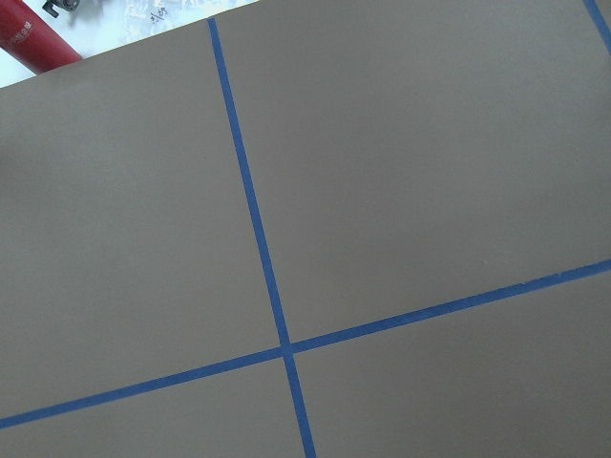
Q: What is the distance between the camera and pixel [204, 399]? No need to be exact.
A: 17 inches
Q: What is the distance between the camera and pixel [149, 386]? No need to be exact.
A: 18 inches
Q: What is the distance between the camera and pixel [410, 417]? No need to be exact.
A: 16 inches
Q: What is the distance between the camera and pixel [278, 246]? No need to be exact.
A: 18 inches
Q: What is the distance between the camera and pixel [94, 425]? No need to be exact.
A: 18 inches
